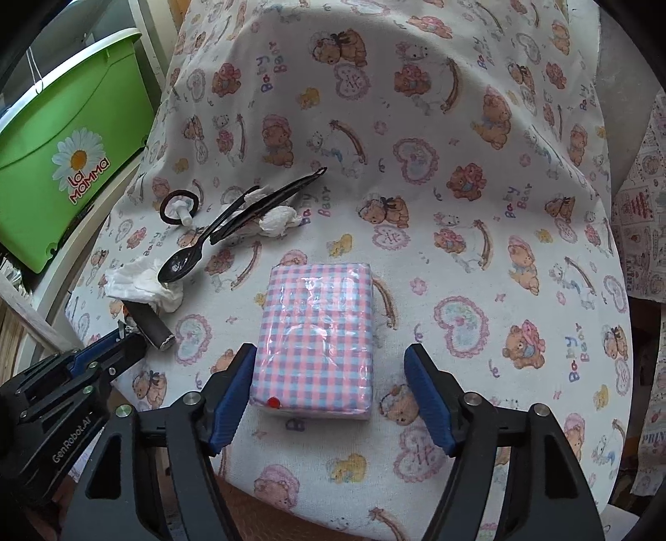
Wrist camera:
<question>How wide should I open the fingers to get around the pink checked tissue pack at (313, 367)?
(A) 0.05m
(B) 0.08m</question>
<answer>A</answer>
